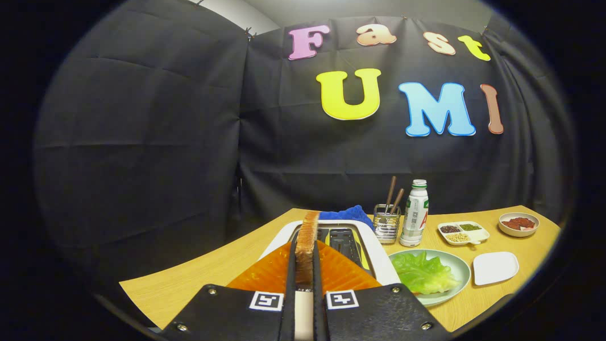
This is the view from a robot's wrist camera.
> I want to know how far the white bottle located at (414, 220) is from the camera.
39.4cm.
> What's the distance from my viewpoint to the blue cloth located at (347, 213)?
54.9cm.
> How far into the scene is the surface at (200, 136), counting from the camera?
74.2cm.
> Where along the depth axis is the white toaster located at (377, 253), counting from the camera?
15.9cm.
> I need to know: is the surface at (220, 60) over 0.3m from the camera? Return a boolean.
True
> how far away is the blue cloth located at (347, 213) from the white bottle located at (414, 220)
21.2cm.
